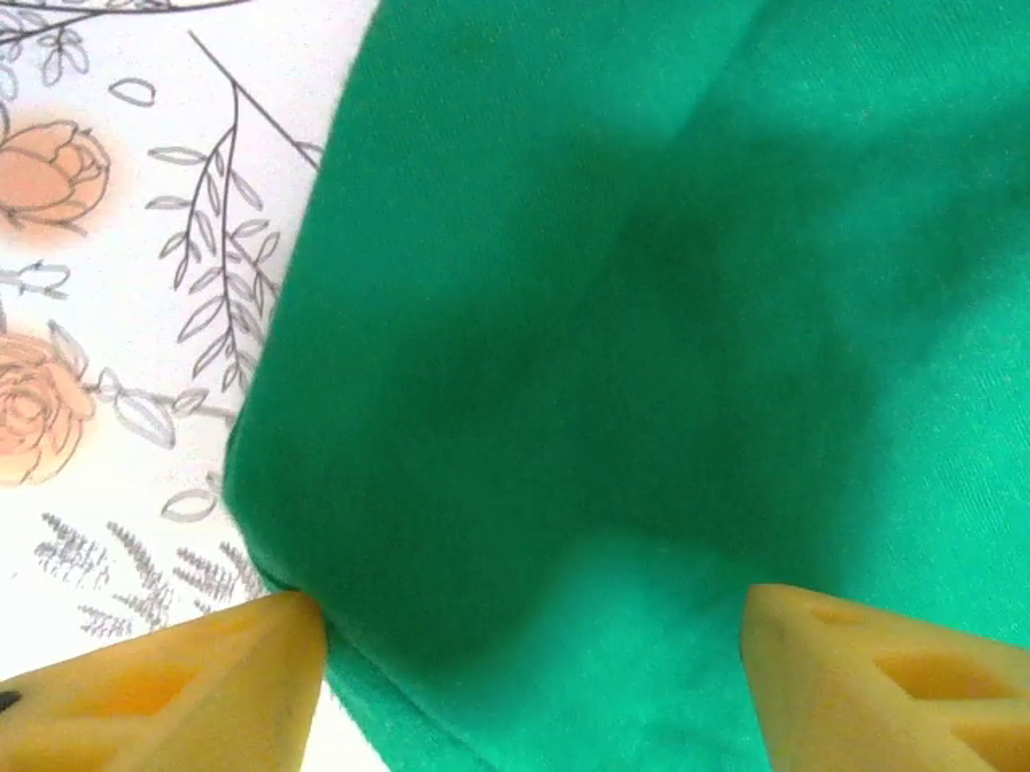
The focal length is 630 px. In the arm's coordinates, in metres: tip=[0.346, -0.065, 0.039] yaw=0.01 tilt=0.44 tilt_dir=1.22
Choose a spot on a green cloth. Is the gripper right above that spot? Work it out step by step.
Green cloth: pixel (652, 325)
Where the gripper would land: (517, 581)
Offset right in the picture ≈ 0.023 m
Offset up in the picture ≈ 0.044 m
Picture right, in the arm's axes = (cos(yaw), sin(yaw)) = (cos(0.01), sin(0.01)) = (1.000, 0.010)
Picture up, in the arm's axes = (-sin(yaw), cos(yaw)) = (-0.010, 1.000)
Move = offset right * picture right + offset up * picture up = 0.023 * (1.000, 0.010) + 0.044 * (-0.010, 1.000) = (0.023, 0.044) m
Target = tip + move = (0.346, -0.065) + (0.023, 0.044) = (0.369, -0.021) m
Distance to move = sqrt(0.023^2 + 0.044^2) = 0.050 m
Lined up (within 0.02 m)? 0.050 >= 0.02, so no
